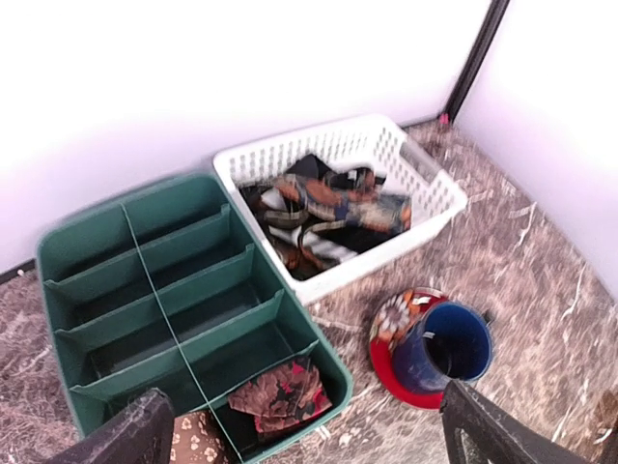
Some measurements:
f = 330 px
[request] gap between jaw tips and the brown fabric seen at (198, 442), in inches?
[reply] About 7.7 inches from the brown fabric seen at (198, 442).
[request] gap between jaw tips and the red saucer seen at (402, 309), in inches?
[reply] About 13.1 inches from the red saucer seen at (402, 309).
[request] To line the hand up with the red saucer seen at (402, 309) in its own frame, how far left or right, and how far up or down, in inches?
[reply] To center the red saucer seen at (402, 309) on the tool axis, the gripper moves 4.9 inches to the right and 6.4 inches down.
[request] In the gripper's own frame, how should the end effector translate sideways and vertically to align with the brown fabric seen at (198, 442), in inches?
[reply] The alignment correction needed for the brown fabric seen at (198, 442) in gripper coordinates is 3.4 inches to the left and 6.3 inches down.
